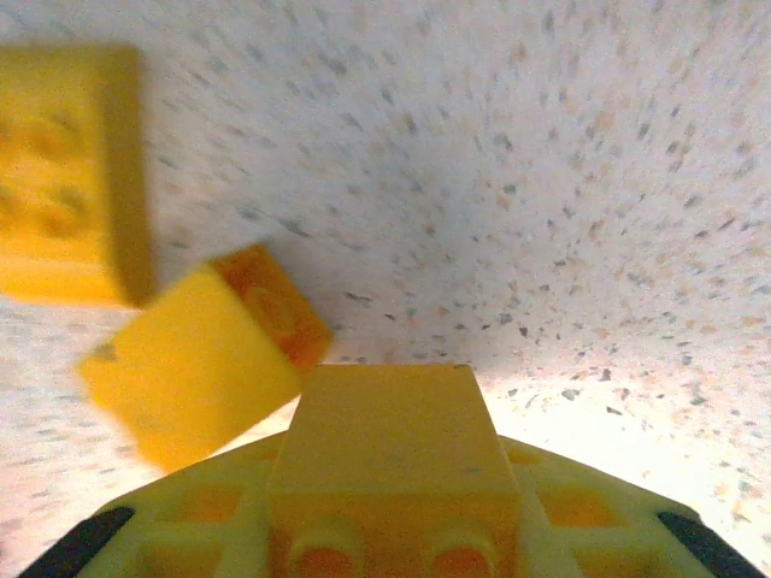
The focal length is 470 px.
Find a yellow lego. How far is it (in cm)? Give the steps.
Pixel: (74, 217)
Endpoints: (77, 46), (77, 301)
Span in the image = 301 - 46 = 255 px
Real span ≈ 5.6 cm
Distance = focal length · real span / span in the image = 470 · 5.6 / 255 = 10.3 cm
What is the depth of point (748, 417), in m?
0.117
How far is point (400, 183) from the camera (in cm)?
11.2
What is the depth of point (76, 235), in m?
0.099
